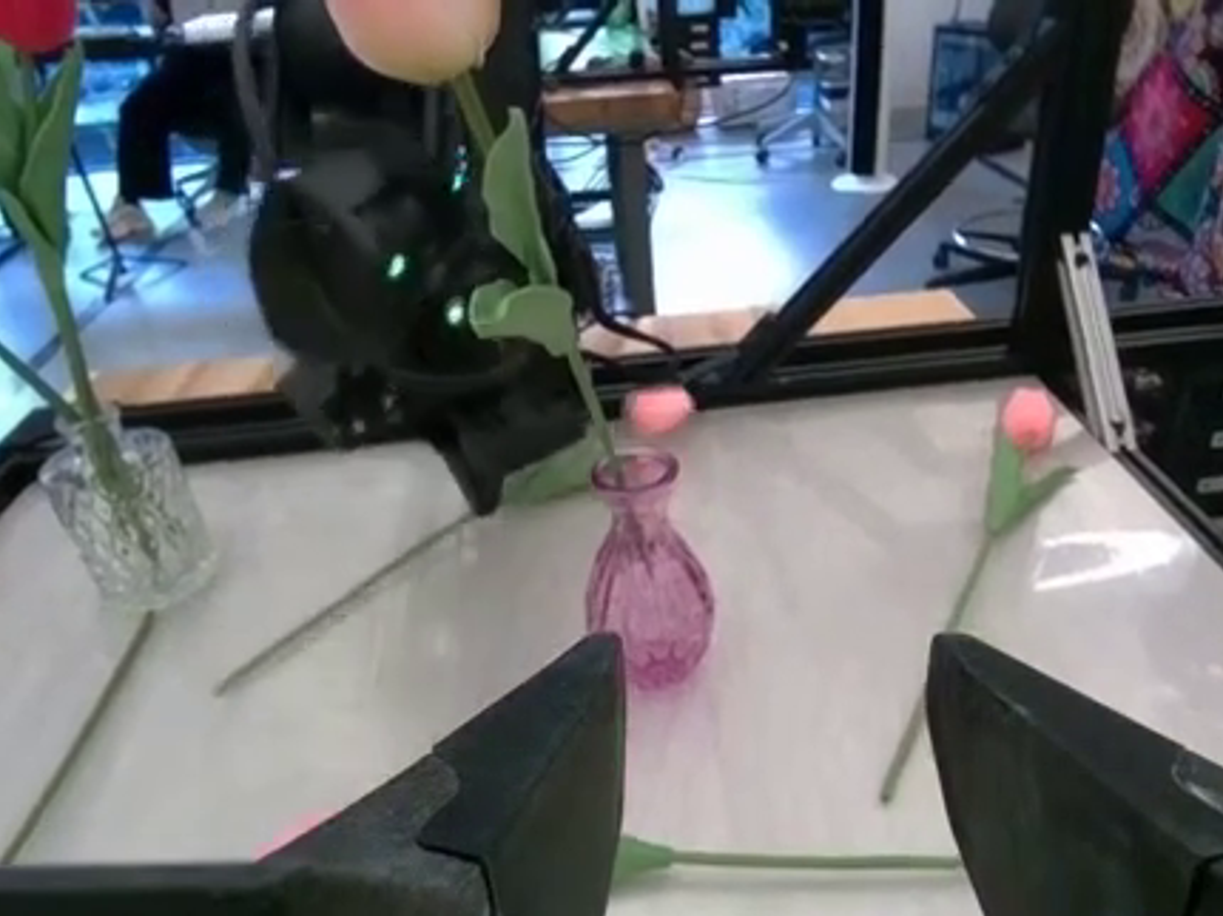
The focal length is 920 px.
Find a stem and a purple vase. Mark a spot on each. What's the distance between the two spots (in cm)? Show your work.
Stem: at (780, 863), depth ~ 35.1 cm
Purple vase: at (647, 581), depth ~ 39.4 cm
Offset across the image ~ 11.7 cm
Depth offset = 39.4 - 35.1 = 4.3 cm
Distance = sqrt(offset across the image**2 + depth offset**2) = sqrt(11.7**2 + 4.3**2) = 12.5 cm
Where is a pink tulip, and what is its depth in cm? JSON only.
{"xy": [1028, 422], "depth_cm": 57.5}
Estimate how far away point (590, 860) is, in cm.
8.6
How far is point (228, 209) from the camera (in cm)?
361.0
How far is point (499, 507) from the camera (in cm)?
56.4
